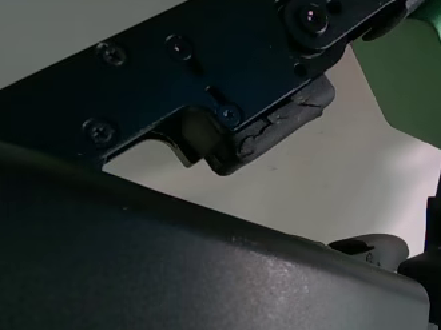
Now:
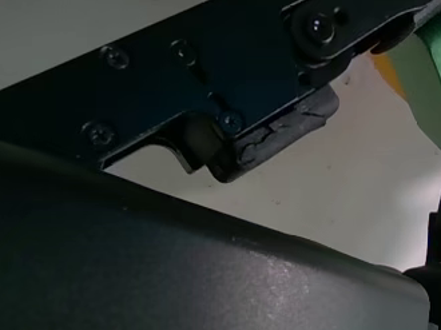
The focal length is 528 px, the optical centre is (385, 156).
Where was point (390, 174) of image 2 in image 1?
[379, 140]
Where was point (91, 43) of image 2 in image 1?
[81, 17]
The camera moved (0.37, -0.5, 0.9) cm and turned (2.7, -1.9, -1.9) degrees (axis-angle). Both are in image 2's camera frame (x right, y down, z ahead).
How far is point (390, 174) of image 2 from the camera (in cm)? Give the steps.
Same point in image 1: (379, 140)
Lens distortion: small
Corrected for the turn = (379, 140) rotated by (-2.7, 1.9, 1.9) degrees = (397, 165)
Shift in y = 165 - 174 = -9 px, too small to triangulate
Depth by eye ≈ 30.5 cm
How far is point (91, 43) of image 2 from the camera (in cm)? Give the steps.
Same point in image 1: (81, 17)
Lens distortion: small
Corrected for the turn = (81, 17) rotated by (-2.7, 1.9, 1.9) degrees = (111, 36)
Shift in x = 111 - 91 = 20 px
Pixels from centre = 111 - 385 = -274 px
Depth = (focal length × move right - pixels from centre × move ahead) / shift = (528 × 0.37 - (-274) × 0.9) / 20 = (195.36 - (-246.6)) / 20 = 441.96 / 20 = 22.1 cm
